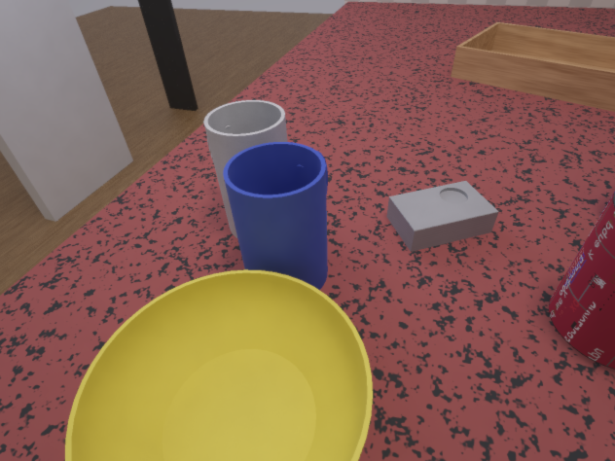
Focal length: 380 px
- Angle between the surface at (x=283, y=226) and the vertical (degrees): 0
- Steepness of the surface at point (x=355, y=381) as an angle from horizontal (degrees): 68
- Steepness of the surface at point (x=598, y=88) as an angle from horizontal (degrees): 90
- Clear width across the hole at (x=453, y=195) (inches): 1.0
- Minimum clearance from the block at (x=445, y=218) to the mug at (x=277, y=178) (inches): 2.5
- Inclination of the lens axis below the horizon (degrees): 42
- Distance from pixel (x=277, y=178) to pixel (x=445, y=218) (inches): 6.0
